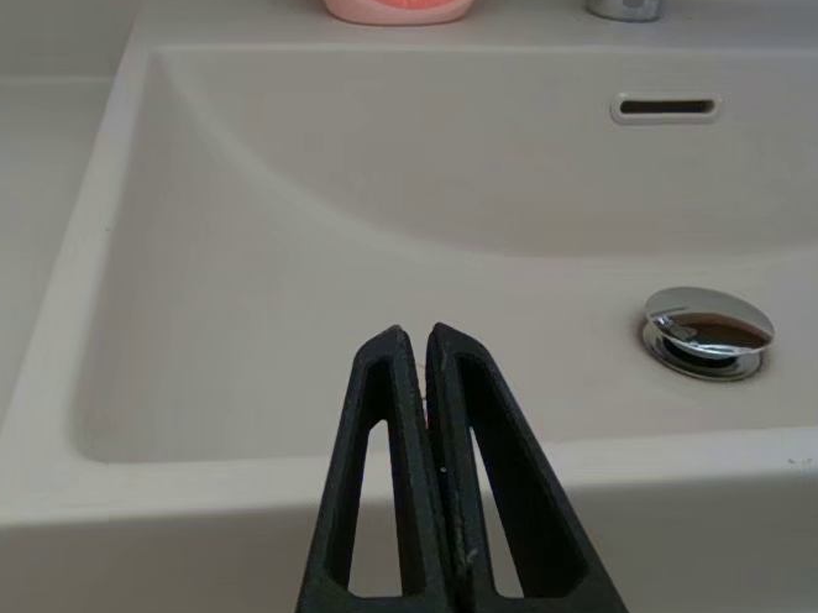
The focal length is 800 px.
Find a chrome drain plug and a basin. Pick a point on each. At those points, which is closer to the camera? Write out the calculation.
Chrome drain plug: at (707, 330), depth ≈ 41.6 cm
Basin: at (421, 242), depth ≈ 46.9 cm
Compare the depths: 41.6 < 46.9
Closer: chrome drain plug
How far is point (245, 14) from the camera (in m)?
0.465
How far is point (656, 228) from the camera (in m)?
0.483
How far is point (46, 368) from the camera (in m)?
0.184
